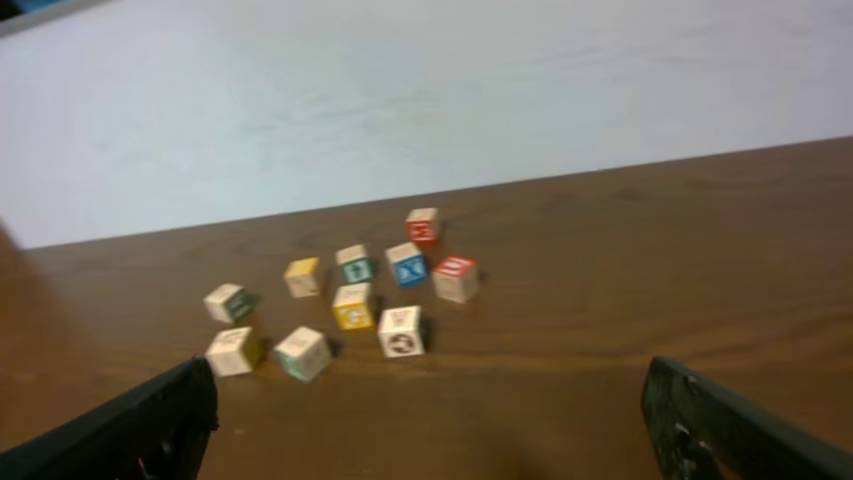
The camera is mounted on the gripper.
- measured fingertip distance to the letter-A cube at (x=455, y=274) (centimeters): 29.7
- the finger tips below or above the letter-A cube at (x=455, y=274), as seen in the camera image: below
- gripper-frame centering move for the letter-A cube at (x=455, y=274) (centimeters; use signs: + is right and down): 2.8, 12.0
